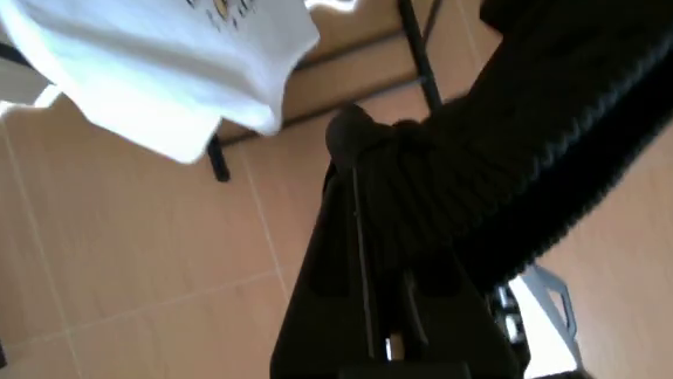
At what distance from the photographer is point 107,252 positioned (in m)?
1.38

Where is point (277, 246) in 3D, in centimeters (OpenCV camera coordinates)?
(-19.9, 19.3, 131.5)

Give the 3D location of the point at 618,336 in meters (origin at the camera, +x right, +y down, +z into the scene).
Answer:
(0.913, 0.476, 1.209)

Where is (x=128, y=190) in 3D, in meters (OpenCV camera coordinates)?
(-0.742, 0.002, 1.374)

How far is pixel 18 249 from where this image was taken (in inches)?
55.81

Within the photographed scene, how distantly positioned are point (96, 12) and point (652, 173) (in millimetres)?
1506

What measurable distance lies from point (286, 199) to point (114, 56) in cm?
99.3

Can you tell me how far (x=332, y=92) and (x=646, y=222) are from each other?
1.10m

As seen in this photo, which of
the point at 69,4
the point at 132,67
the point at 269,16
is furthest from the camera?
the point at 269,16

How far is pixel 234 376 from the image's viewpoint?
4.326 ft

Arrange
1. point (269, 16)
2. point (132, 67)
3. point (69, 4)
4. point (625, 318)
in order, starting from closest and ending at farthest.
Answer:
point (69, 4), point (132, 67), point (269, 16), point (625, 318)

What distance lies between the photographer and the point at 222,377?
1322 mm

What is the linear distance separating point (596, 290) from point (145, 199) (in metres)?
1.55

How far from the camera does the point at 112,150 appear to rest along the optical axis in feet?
4.53

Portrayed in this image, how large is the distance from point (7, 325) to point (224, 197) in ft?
3.15

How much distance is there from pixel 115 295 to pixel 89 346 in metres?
0.22

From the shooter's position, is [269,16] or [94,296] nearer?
[269,16]

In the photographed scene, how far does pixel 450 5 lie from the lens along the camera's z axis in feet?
4.14

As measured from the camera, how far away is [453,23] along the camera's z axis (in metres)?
1.26

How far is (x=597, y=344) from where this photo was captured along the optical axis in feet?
3.98

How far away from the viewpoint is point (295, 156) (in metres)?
1.31

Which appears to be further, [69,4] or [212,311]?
[212,311]
